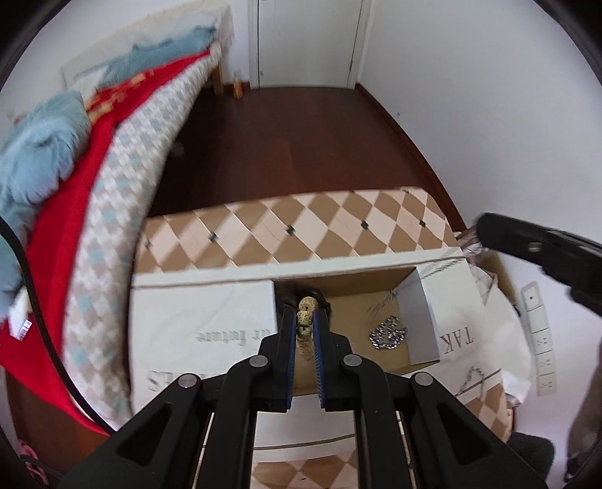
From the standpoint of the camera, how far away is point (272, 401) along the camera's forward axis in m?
0.067

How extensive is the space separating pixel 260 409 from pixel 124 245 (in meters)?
0.429

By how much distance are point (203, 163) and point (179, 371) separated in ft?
3.585

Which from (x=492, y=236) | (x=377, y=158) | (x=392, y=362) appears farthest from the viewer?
(x=377, y=158)

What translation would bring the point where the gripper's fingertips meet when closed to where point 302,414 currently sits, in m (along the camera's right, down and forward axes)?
(0.000, 0.156, 0.100)

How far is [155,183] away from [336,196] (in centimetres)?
43.2

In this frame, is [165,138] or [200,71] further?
[200,71]

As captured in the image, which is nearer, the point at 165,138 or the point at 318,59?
the point at 165,138

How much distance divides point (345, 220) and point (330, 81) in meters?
1.962

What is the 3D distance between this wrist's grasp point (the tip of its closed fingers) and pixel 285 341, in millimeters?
36

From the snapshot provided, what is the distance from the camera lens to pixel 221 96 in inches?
58.87

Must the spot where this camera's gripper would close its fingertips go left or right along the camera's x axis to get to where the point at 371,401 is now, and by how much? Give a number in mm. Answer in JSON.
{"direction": "right", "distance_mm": 21}

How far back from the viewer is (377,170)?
44.24 inches

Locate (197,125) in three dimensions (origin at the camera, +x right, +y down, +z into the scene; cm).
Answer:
(-70.3, -86.6, 124.8)

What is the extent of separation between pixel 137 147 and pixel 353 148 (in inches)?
43.06

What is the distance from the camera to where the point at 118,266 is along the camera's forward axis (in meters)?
0.320

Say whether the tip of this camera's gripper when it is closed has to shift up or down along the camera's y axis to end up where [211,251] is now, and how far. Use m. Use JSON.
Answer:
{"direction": "up", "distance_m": 0.041}

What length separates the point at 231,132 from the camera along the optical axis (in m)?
1.208

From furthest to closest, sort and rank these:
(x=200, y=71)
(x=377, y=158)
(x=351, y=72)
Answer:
(x=351, y=72) > (x=377, y=158) > (x=200, y=71)

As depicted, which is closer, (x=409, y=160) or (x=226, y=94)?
(x=409, y=160)

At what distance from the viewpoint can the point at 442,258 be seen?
1.147 feet

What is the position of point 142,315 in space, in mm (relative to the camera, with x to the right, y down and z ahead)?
(-234, 87, 269)

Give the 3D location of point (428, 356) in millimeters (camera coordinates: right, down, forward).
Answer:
(150, 121, 226)

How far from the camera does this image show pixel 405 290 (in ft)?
0.932

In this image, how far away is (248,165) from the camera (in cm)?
106.3

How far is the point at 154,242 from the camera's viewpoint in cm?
32.7

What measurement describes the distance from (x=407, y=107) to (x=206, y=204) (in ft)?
4.273
